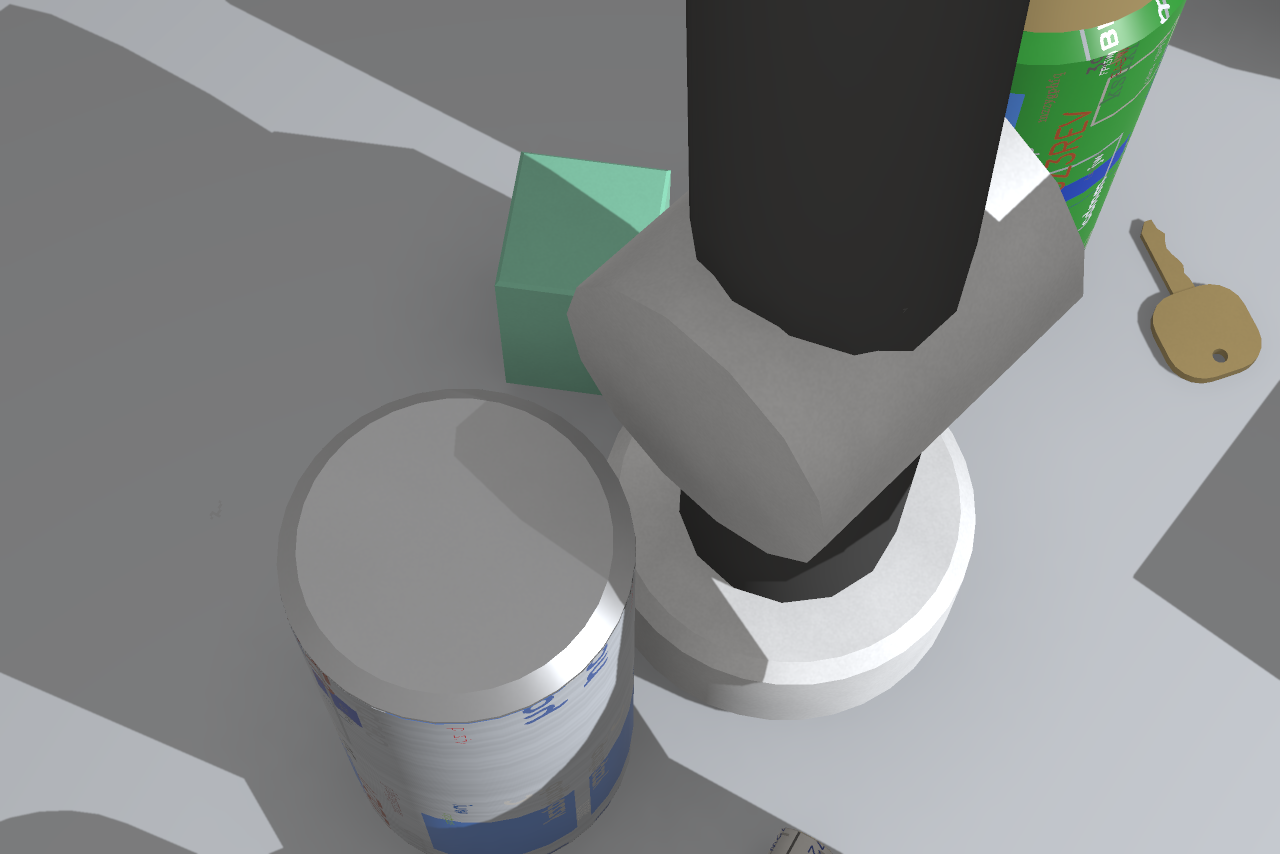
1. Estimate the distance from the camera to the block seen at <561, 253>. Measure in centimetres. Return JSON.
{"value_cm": 48.0}
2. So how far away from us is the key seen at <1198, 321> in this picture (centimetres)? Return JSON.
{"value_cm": 53.1}
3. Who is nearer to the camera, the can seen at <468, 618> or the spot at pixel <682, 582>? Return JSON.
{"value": "can seen at <468, 618>"}
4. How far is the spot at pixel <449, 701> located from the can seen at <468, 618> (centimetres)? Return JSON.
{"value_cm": 1.5}
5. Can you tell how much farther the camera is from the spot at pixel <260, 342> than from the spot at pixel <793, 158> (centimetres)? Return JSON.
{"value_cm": 22.5}
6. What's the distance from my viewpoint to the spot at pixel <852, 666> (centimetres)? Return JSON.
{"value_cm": 46.0}
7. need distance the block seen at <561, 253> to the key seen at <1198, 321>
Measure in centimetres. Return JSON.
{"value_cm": 17.0}
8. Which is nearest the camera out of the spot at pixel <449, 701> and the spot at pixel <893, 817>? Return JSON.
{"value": "spot at pixel <449, 701>"}
